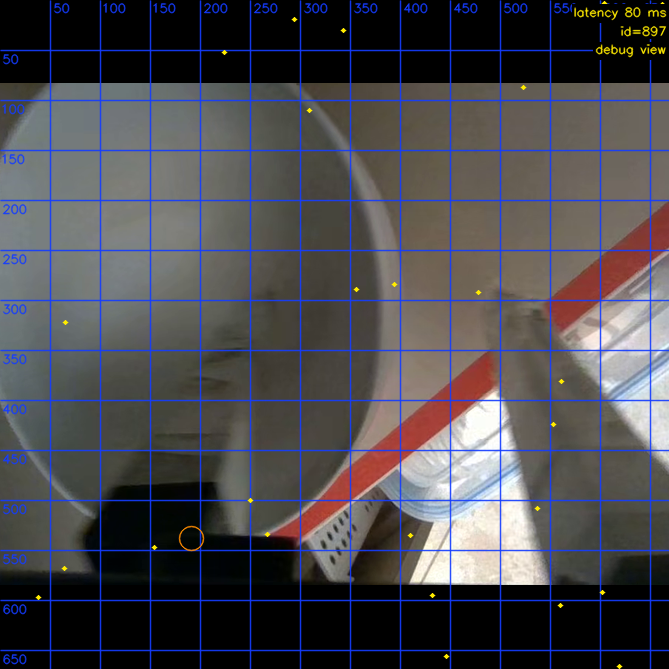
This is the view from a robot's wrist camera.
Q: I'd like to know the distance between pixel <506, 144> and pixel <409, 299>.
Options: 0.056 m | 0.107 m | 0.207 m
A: 0.056 m
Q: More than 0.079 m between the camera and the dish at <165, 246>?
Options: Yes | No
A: Yes
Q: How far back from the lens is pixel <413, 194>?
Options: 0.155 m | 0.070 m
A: 0.155 m
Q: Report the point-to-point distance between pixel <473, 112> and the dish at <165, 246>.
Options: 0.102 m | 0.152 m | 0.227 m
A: 0.102 m
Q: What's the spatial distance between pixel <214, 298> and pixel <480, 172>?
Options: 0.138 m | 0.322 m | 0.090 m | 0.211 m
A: 0.090 m
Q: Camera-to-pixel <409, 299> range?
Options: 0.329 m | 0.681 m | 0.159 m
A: 0.159 m
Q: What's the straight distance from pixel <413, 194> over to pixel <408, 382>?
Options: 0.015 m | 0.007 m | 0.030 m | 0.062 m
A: 0.062 m
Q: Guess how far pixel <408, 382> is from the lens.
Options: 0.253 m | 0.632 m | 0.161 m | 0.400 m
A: 0.161 m
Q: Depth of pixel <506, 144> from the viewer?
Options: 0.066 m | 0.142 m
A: 0.142 m
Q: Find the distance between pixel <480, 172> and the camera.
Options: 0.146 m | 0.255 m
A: 0.146 m
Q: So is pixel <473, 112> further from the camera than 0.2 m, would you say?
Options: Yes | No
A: No
